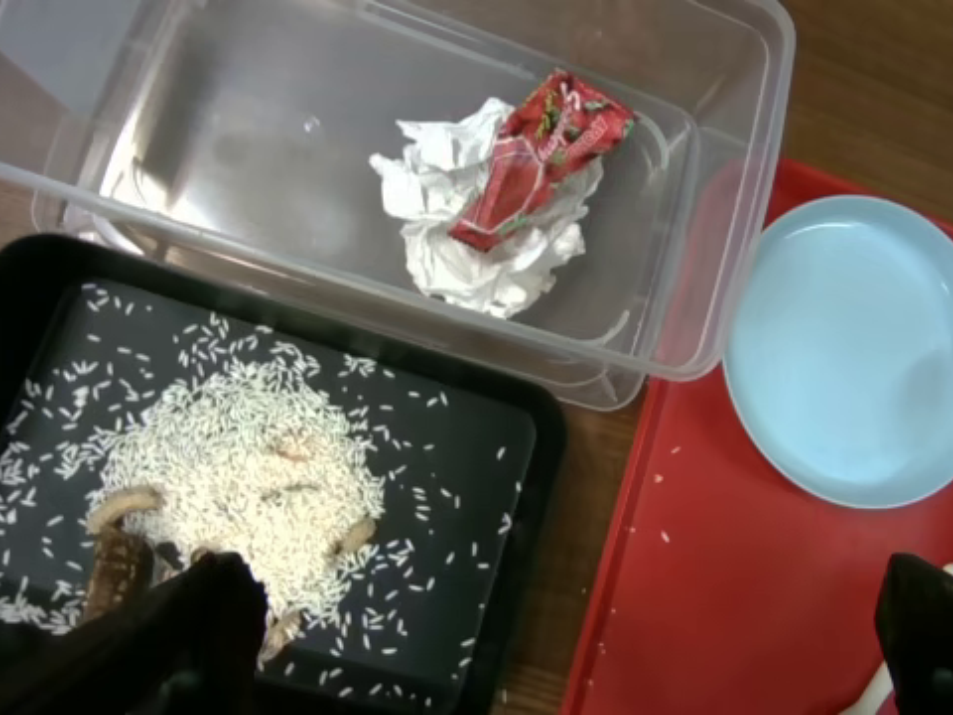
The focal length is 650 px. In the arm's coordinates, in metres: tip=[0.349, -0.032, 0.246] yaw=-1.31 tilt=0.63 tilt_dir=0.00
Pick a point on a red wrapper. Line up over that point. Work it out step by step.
Red wrapper: pixel (566, 126)
Where the gripper would land: (477, 492)
Gap right in the image: about 0.040 m
Gap up in the image: about 0.198 m
Image right, in the arm's axes = (cos(yaw), sin(yaw)) = (cos(-1.31), sin(-1.31)) = (0.258, -0.966)
Image up, in the arm's axes = (-sin(yaw), cos(yaw)) = (0.966, 0.258)
Move = gap right * image right + gap up * image up = 0.040 * (0.258, -0.966) + 0.198 * (0.966, 0.258) = (0.202, 0.012) m
Goal = tip + move = (0.349, -0.032) + (0.202, 0.012) = (0.551, -0.020) m
Distance to move = sqrt(0.202^2 + 0.012^2) = 0.202 m
Lined up before moving (within 0.02 m)? 0.202 >= 0.02, so no
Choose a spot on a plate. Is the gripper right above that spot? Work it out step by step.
Plate: pixel (862, 358)
Where the gripper would land: (477, 492)
Gap right in the image: about 0.232 m
Gap up in the image: about 0.081 m
Image right, in the arm's axes = (cos(yaw), sin(yaw)) = (cos(-1.31), sin(-1.31)) = (0.258, -0.966)
Image up, in the arm's axes = (-sin(yaw), cos(yaw)) = (0.966, 0.258)
Move = gap right * image right + gap up * image up = 0.232 * (0.258, -0.966) + 0.081 * (0.966, 0.258) = (0.138, -0.203) m
Goal = tip + move = (0.349, -0.032) + (0.138, -0.203) = (0.487, -0.235) m
Distance to move = sqrt(0.138^2 + (-0.203)^2) = 0.245 m
Lined up (within 0.02 m)? 0.245 >= 0.02, so no
